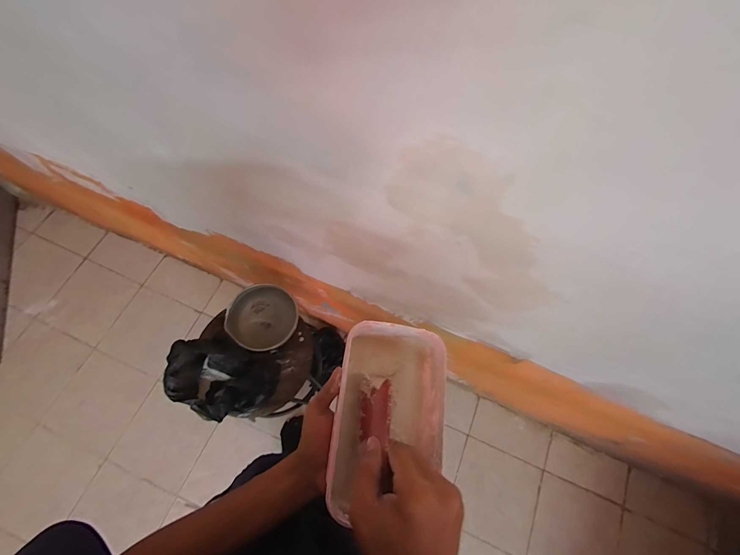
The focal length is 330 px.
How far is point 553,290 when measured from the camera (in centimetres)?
47.1

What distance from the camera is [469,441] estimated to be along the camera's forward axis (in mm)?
1302

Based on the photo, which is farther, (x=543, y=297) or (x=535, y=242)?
(x=543, y=297)

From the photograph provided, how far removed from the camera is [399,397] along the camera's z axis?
0.41m

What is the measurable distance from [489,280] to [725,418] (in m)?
0.63

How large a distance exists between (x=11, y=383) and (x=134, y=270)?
1.981ft

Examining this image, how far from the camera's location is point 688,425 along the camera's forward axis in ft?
2.39

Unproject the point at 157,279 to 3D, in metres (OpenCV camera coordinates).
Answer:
(-0.966, 0.011, 1.514)

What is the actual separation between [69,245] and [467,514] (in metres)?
2.06

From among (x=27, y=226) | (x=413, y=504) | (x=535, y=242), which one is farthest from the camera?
(x=27, y=226)

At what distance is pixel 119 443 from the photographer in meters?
1.25

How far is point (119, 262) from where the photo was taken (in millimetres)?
1517

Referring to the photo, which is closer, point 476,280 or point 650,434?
point 476,280

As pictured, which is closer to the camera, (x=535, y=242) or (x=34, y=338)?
(x=535, y=242)

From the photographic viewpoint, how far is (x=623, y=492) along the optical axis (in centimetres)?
125.2

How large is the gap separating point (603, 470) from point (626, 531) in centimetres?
19.4

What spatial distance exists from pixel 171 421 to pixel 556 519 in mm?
1501

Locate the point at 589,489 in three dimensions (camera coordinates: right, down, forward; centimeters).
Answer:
(84.1, 81.3, 127.5)

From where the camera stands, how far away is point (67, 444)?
4.034ft

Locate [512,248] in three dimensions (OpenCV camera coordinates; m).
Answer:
(0.177, -0.035, 0.412)

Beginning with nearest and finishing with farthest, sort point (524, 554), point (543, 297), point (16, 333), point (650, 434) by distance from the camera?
point (543, 297) < point (650, 434) < point (524, 554) < point (16, 333)

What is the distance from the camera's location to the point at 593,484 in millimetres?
1282

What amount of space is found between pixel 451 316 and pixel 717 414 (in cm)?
55.3
